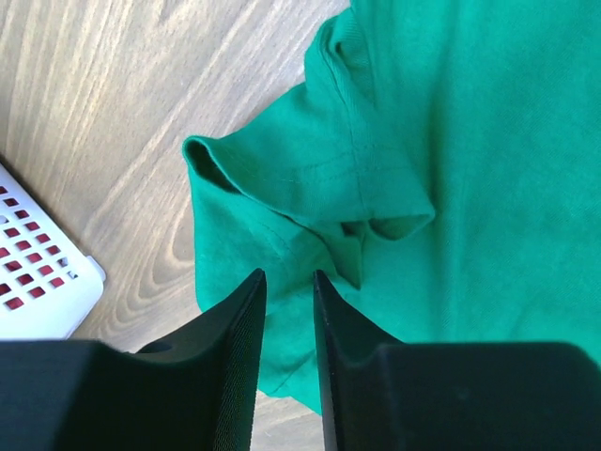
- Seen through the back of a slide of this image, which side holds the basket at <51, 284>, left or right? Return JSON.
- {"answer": "right"}
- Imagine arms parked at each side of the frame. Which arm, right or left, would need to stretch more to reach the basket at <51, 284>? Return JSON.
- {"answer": "right"}
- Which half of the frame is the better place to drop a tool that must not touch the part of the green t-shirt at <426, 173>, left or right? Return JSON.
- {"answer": "left"}
